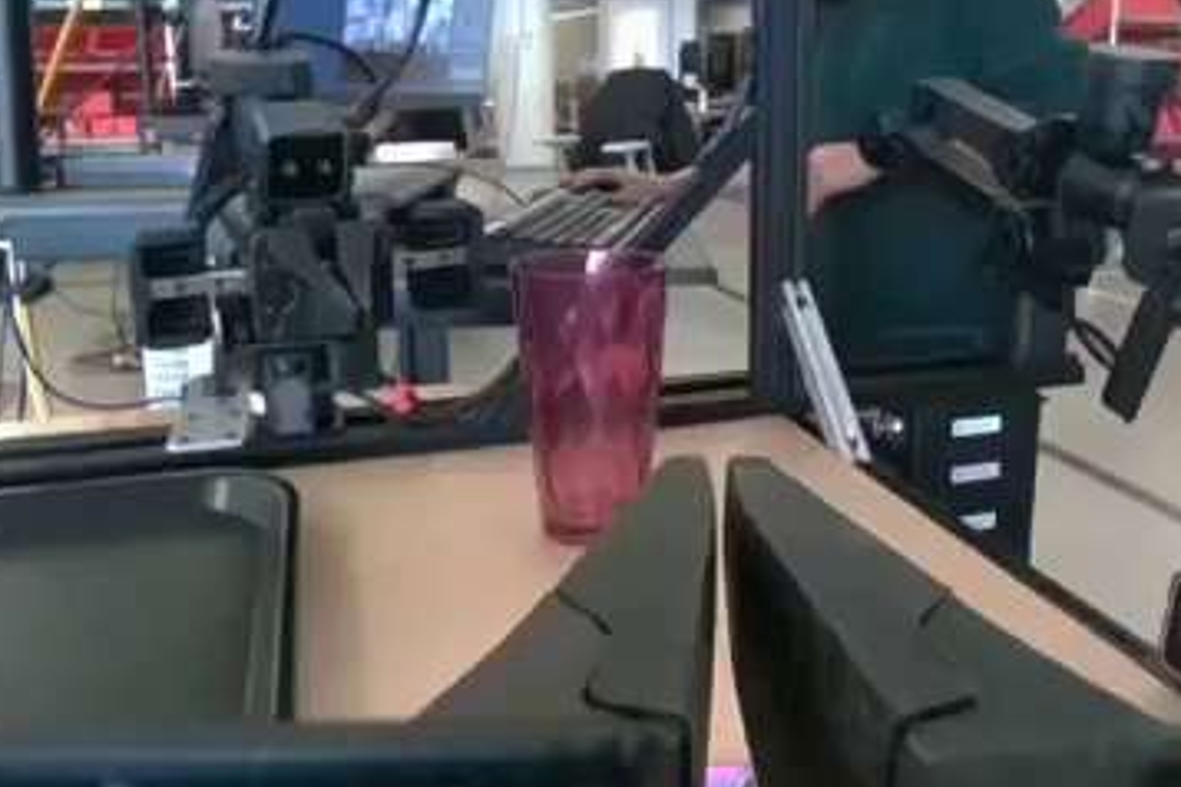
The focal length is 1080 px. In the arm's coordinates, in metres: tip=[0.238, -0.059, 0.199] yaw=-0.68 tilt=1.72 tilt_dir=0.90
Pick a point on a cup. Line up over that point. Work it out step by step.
Cup: pixel (587, 289)
Spot straight below the gripper: below the image
Gap right in the image ≈ -0.031 m
Gap up in the image ≈ 0.429 m
Image right, in the arm's axes = (cos(yaw), sin(yaw)) = (cos(-0.68), sin(-0.68)) = (0.778, -0.629)
Image up, in the arm's axes = (-sin(yaw), cos(yaw)) = (0.629, 0.778)
Move = gap right × image right + gap up × image up = -0.031 × (0.778, -0.629) + 0.429 × (0.629, 0.778) = (0.246, 0.353) m
Goal = tip + move = (0.238, -0.059) + (0.246, 0.353) = (0.484, 0.294) m
Length of the move = √(0.246² + 0.353²) = 0.430 m
Already lined up (within 0.02 m)? 0.430 ≥ 0.02, so no
